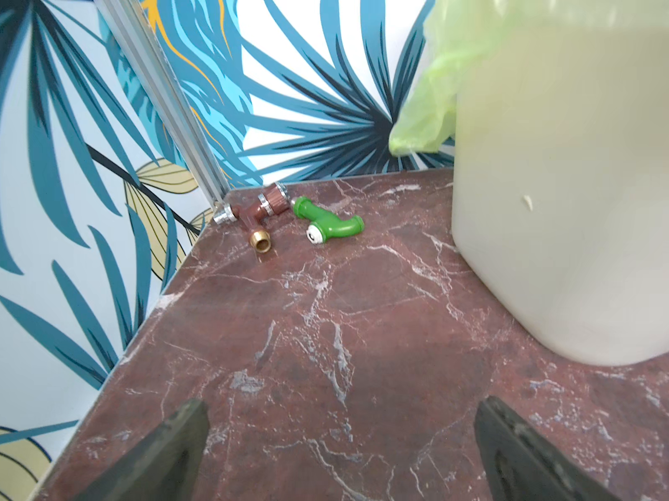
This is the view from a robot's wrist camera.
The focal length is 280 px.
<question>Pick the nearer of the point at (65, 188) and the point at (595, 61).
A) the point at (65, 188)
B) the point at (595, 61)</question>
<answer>B</answer>
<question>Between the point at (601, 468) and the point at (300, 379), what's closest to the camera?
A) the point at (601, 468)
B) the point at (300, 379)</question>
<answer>A</answer>
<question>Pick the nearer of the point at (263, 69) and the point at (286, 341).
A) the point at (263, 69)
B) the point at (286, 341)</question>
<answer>B</answer>
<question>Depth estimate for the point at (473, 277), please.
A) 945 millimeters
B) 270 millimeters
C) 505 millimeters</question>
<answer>B</answer>
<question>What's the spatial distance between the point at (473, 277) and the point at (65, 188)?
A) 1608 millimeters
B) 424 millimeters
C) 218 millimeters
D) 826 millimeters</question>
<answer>B</answer>
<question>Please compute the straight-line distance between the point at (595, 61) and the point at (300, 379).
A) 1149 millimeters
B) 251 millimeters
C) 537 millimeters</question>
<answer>B</answer>
